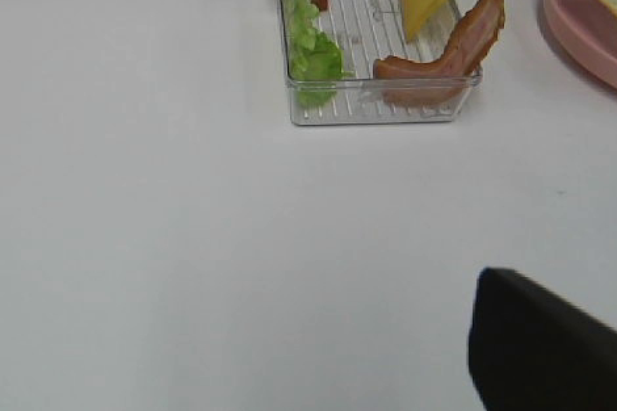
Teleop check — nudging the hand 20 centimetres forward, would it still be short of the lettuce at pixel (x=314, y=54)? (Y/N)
Y.

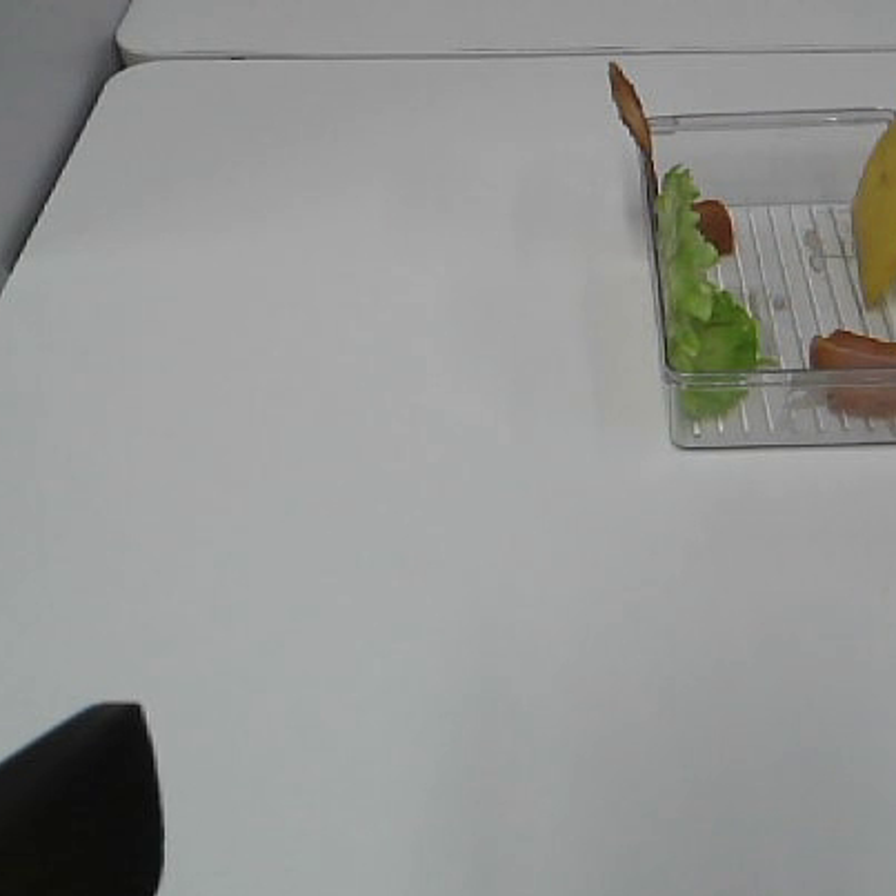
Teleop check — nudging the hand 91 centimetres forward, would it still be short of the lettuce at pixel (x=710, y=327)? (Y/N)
N.

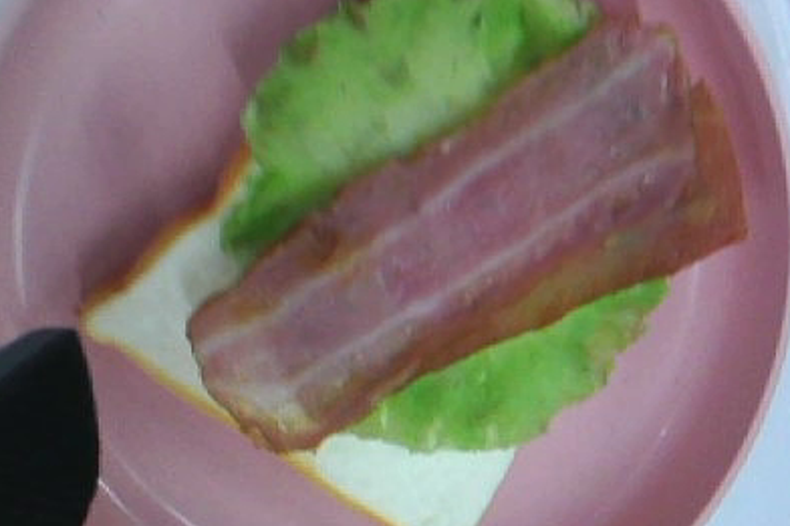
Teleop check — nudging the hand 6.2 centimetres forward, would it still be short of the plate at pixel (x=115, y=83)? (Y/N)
Y.

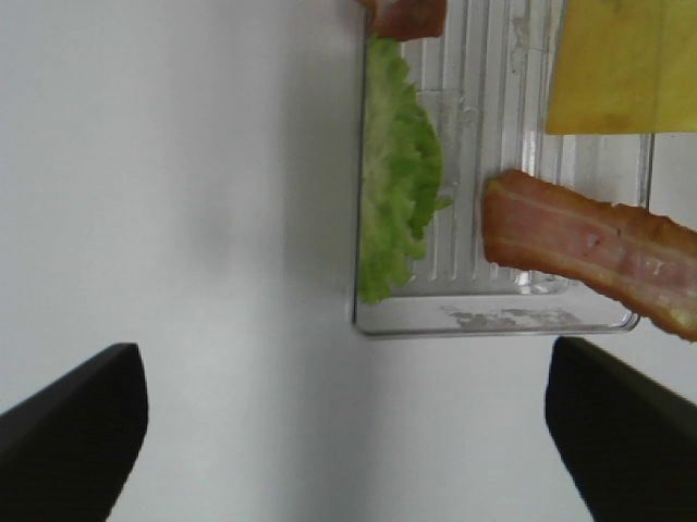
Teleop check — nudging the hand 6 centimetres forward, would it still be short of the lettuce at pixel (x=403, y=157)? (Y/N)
Y.

